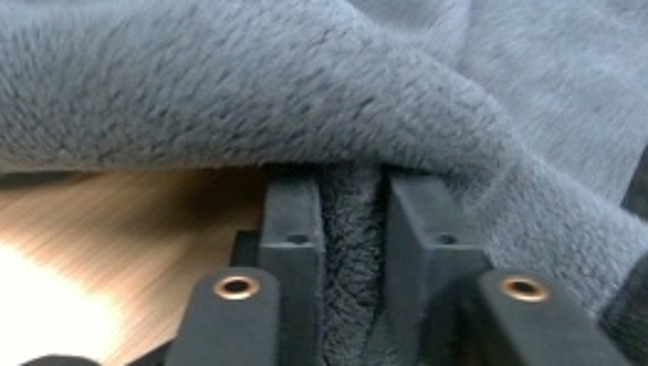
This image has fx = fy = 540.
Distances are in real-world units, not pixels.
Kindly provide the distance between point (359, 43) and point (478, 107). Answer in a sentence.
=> Taking depth into account, point (359, 43) and point (478, 107) are 1 inch apart.
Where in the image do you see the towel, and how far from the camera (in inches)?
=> (354, 295), 4 inches
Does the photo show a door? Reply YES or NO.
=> NO
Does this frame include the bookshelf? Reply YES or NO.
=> NO
